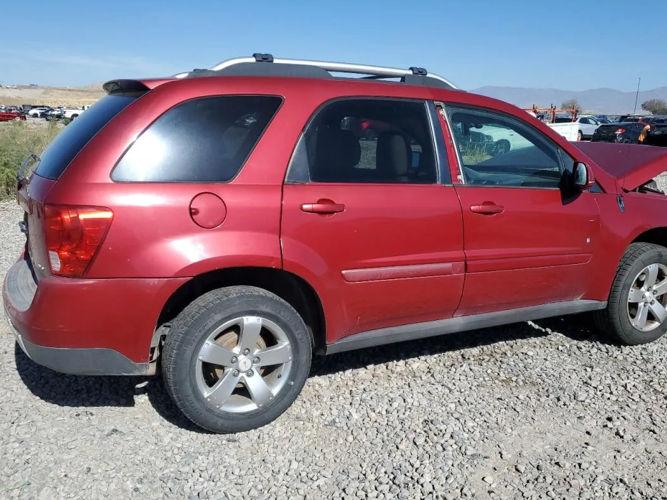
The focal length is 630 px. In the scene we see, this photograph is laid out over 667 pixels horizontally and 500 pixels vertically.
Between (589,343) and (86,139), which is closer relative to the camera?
(86,139)

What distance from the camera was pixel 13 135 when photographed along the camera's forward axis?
1284 centimetres

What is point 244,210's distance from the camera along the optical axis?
3.17 m

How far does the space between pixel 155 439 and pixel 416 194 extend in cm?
199

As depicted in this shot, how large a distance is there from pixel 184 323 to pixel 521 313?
2296 millimetres

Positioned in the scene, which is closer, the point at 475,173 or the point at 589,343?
the point at 475,173

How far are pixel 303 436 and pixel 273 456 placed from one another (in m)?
0.25

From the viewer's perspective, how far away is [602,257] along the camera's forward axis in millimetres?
4407

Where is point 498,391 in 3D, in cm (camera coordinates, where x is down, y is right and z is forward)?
(90, 105, 395)

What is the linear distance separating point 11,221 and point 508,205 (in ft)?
25.5

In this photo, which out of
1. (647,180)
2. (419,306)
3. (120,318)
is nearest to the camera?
(120,318)

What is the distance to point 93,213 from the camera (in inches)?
115

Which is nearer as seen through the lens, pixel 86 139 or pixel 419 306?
pixel 86 139

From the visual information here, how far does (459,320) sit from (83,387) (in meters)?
2.40

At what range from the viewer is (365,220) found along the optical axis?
3471mm

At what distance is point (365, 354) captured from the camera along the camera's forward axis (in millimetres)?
4529

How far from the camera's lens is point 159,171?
308 centimetres

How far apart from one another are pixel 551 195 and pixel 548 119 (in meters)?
29.6

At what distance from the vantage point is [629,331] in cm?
461

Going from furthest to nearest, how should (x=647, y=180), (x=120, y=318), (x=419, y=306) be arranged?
(x=647, y=180), (x=419, y=306), (x=120, y=318)

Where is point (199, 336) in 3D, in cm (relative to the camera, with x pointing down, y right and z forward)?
(44, -67, 315)

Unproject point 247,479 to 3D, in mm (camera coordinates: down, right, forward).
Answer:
(1110, -413, 2991)

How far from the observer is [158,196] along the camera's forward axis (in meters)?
3.01
